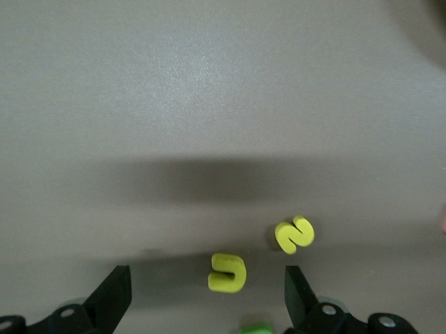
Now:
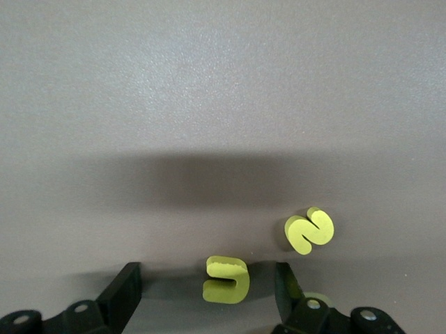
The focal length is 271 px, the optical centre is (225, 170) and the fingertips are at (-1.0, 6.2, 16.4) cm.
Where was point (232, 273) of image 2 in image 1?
[232, 268]
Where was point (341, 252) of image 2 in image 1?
[319, 252]
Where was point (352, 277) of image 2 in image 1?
[328, 273]
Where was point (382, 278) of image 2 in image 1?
[353, 274]
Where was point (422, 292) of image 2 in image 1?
[385, 286]
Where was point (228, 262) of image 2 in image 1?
[229, 259]
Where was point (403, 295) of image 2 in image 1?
[370, 288]
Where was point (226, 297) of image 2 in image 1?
[227, 287]
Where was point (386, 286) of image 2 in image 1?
[356, 281]
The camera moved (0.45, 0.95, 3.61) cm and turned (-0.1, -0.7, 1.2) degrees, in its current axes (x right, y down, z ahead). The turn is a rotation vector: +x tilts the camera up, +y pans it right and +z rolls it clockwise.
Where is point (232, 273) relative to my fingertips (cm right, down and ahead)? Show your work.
Same point in image 1: (232, 268)
Lens distortion: small
With the camera's turn undone = (232, 268) rotated by (0.1, 0.7, -1.2) degrees = (237, 267)
Parallax in y = 267 - 273 = -6 px, too small to triangulate
Depth ≈ 14.4 cm
Right of the camera = (x - centre x) × depth / focal length = (232 - 225) × 14.4 / 271 = 0.4 cm
Down from the camera = (y - centre y) × depth / focal length = (273 - 170) × 14.4 / 271 = 5.5 cm
Offset = (right, down, depth) - fingertips = (0.4, 5.5, 14.4) - (-1.0, 6.2, 16.4) = (1.4, -0.7, -2.0) cm
Between the fingers? yes
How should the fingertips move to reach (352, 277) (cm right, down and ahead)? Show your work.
Same point in image 1: (328, 273)
Lens distortion: small
With the camera's turn undone = (328, 273) rotated by (0.1, 0.7, -1.2) degrees = (334, 271)
Parallax in x = 334 - 352 = -18 px
Pixels from centre = 334 - 225 = 109 px
Depth = (focal length × move right - pixels from centre × move ahead) / parallax = (271 × 0.45 - 109 × 3.61) / (-18) = (121.95 - 393.49) / (-18) = -271.54 / (-18) = 15.1 cm
Right of the camera ≈ 7.2 cm
Down from the camera ≈ 6.1 cm
Offset = (right, down, depth) - fingertips = (7.2, 6.1, 15.1) - (-1.0, 6.2, 16.4) = (8.2, -0.1, -1.3) cm
Between the fingers? no
